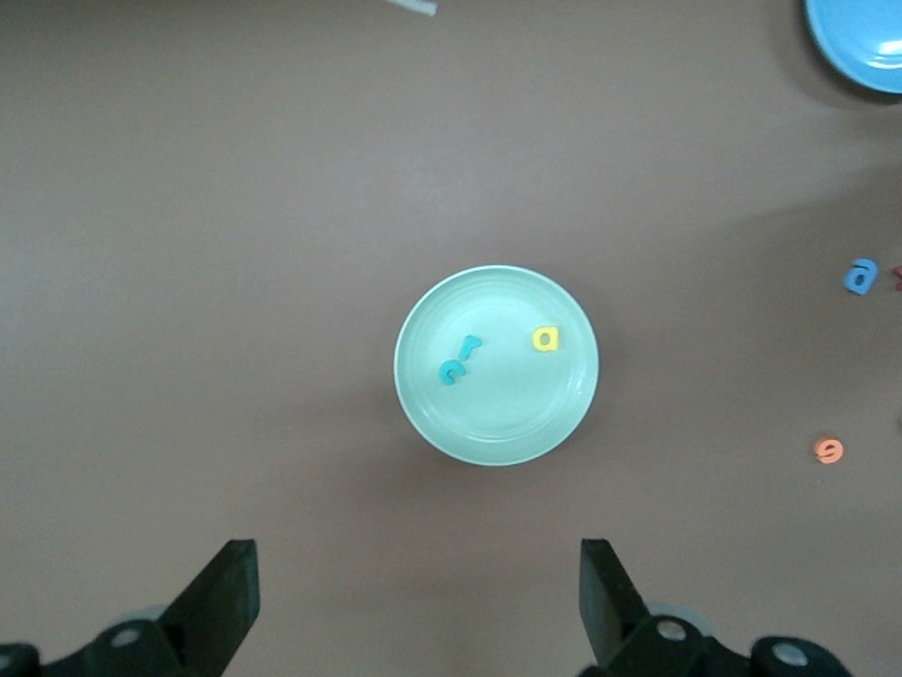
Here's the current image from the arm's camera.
Input: What forward distance along the tool axis separates the fingertips from the green plate @ [496, 388]?
Options: 15 inches | 8 inches | 56 inches | 29 inches
Output: 15 inches
Input: Is the green plate @ [496, 388] to the gripper's left or to its right?
Options: left | right
Output: right
